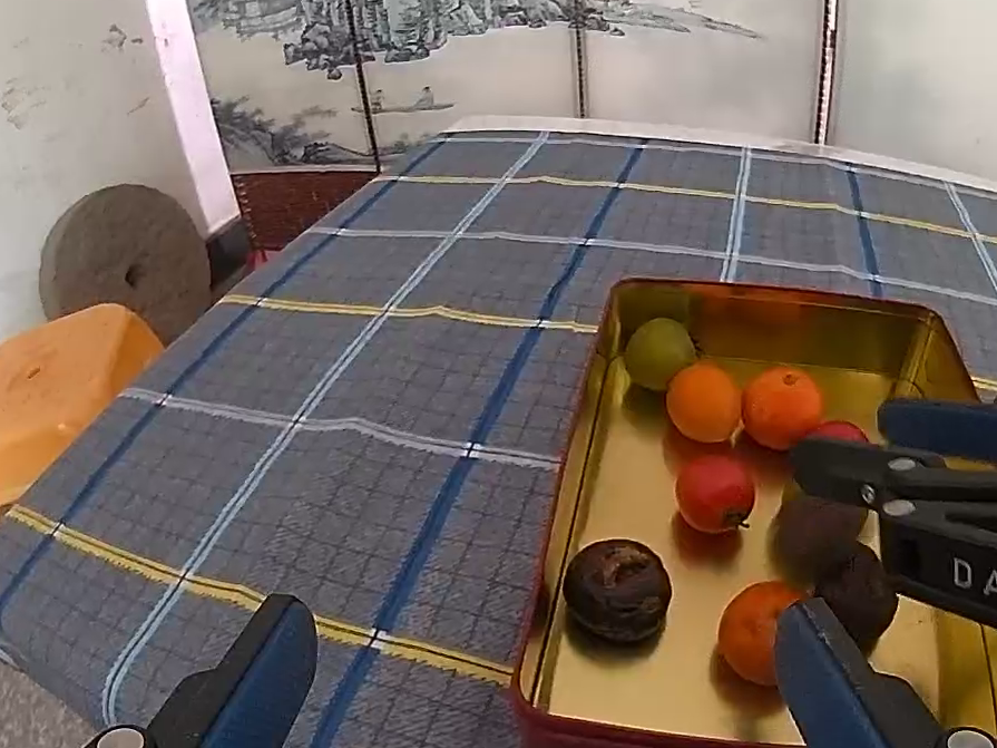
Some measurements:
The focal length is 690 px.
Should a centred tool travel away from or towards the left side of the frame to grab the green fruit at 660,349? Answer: away from
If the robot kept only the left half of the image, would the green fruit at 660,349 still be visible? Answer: no
